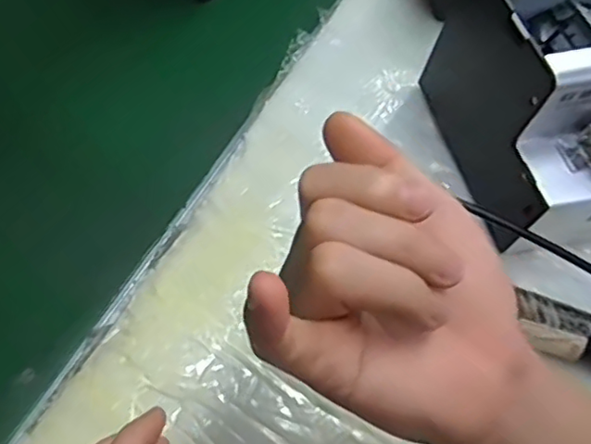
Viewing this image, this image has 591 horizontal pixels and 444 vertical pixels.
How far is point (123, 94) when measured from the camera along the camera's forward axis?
795 millimetres

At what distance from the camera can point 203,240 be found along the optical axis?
18.93 inches

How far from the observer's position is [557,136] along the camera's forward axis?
0.475 meters

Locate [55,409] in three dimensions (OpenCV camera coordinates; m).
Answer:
(-0.176, 0.137, 0.406)

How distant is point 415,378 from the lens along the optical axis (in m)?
0.220

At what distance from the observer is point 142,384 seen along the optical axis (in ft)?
1.374

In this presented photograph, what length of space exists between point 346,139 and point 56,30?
0.633 m

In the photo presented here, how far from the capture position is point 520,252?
0.522 meters

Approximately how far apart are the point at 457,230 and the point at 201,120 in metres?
0.620

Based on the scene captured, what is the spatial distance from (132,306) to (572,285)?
0.340 m

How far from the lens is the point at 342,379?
21.0cm

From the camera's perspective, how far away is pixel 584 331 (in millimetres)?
456

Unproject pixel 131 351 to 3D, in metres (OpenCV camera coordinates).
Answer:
(-0.125, 0.097, 0.429)

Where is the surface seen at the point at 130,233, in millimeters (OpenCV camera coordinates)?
(-242, 16, 822)

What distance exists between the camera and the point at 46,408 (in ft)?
1.343

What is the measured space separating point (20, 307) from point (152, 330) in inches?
16.05

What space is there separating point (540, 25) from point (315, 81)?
184mm
